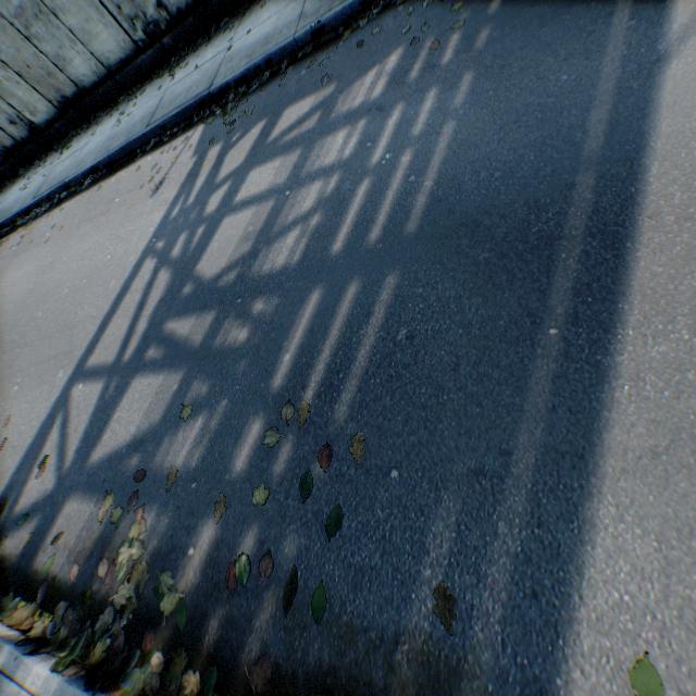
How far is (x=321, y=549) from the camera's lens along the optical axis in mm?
2033

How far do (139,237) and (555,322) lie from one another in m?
5.68

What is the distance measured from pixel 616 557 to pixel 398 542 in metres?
0.96

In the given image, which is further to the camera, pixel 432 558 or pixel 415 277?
pixel 415 277

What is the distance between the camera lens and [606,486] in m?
1.57

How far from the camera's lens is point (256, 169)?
4.48 m

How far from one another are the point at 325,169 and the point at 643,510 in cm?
376

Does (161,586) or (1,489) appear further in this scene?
(1,489)

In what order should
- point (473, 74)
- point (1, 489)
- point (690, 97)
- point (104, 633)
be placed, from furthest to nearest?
point (1, 489), point (473, 74), point (104, 633), point (690, 97)

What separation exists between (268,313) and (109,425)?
81.9 inches

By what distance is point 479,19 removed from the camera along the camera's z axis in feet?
11.8

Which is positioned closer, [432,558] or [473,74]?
[432,558]

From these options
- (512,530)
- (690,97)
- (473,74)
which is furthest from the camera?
(473,74)

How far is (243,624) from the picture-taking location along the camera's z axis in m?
2.06

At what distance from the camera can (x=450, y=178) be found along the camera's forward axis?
2.82 meters

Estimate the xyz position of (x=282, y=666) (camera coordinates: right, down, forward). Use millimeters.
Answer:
(-353, 1707, 1867)

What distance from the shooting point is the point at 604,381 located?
5.71ft

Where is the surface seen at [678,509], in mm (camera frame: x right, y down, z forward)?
(1358, 664, 1432)

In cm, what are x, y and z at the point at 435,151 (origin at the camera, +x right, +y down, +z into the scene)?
(77, -172, 304)

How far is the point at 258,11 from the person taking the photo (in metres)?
6.89

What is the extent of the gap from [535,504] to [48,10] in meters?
12.8

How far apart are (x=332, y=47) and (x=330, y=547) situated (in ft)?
20.5

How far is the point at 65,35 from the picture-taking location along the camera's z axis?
8195 mm
